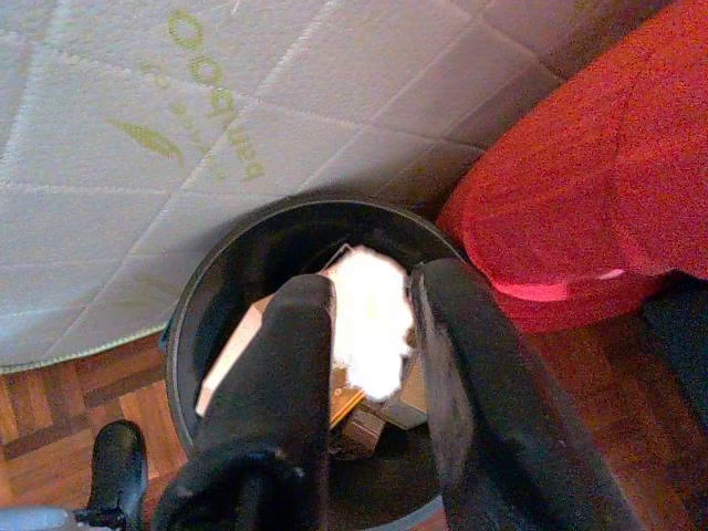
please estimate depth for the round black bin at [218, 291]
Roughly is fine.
39 centimeters
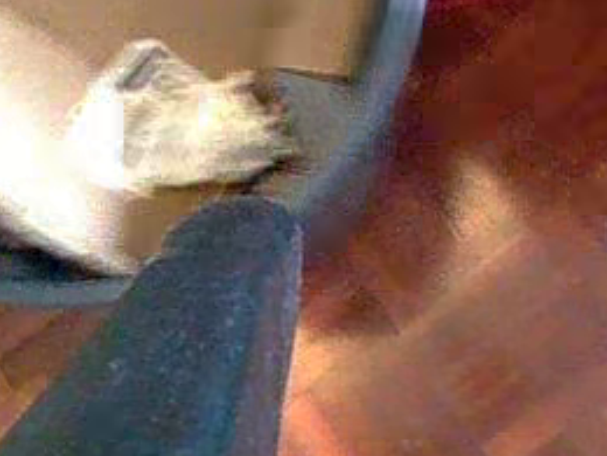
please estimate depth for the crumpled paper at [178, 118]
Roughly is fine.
50 centimeters
